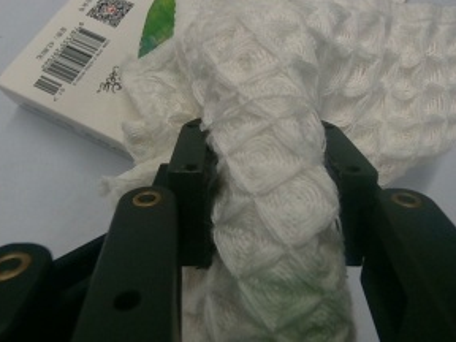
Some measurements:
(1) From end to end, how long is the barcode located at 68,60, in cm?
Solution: about 2cm
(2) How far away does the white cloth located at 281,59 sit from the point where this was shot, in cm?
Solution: about 8cm
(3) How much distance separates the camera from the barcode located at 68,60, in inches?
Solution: about 5in
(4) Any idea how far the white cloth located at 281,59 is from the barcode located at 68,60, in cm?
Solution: about 9cm
